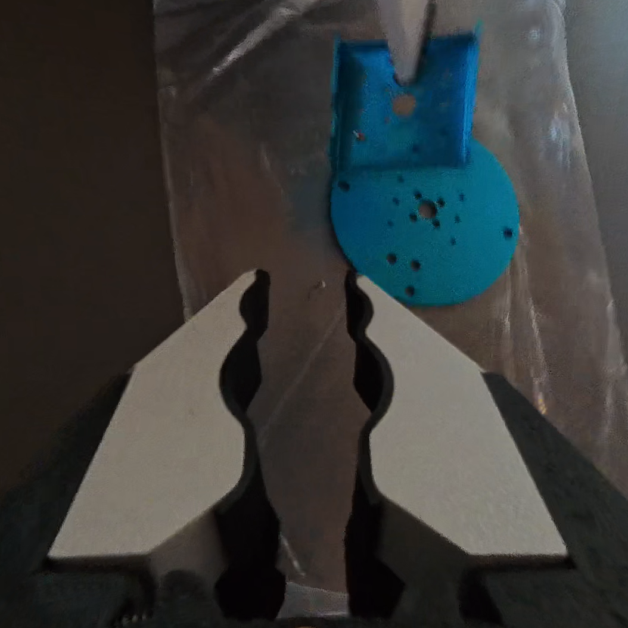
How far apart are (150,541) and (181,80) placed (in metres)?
0.184

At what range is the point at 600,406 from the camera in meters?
0.195

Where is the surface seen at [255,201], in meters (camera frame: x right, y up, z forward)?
(-0.024, 0.044, 0.191)

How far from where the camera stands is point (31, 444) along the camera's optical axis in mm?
164

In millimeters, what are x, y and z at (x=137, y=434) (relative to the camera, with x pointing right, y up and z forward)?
(-30, -21, 80)

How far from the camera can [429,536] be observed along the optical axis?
6.5 centimetres

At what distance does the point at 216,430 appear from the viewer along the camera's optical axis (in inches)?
3.18

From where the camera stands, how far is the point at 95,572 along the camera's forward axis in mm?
61

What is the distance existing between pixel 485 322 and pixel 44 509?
16.9 centimetres

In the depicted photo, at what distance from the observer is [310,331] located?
0.607 ft

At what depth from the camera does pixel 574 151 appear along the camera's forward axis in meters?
0.215

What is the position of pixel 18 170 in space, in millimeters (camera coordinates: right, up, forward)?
(-111, 53, 180)

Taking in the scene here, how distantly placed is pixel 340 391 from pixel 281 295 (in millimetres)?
43

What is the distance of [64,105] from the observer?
7.37 inches

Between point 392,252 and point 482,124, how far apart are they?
0.073m

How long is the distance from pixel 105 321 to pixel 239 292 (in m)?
0.080

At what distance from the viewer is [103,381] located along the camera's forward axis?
0.562 ft
